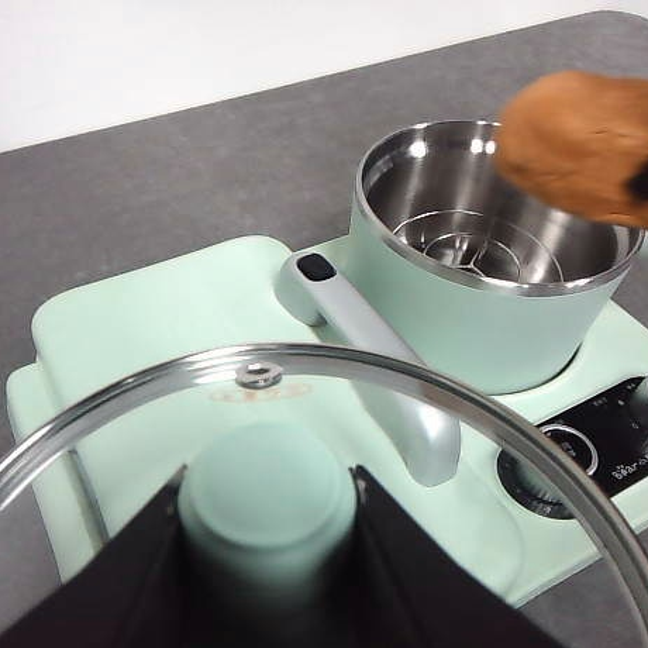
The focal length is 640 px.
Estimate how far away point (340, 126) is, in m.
0.675
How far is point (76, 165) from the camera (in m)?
0.616
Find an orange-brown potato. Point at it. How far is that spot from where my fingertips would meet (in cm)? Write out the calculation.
Where the fingertips would meet: pixel (267, 468), depth ≈ 13.3 cm
Orange-brown potato: pixel (578, 133), depth ≈ 22.1 cm
Forward = object depth − fingertip depth = 22.1 − 13.3 = 8.8 cm
Right of the fingertips ≈ 10.7 cm
Down from the fingertips ≈ -9.8 cm
Straight-line distance = √(forward² + right² + down²) = √(8.8² + 10.7² + (-9.8)²) = 17.0 cm
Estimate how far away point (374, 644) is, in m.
0.091
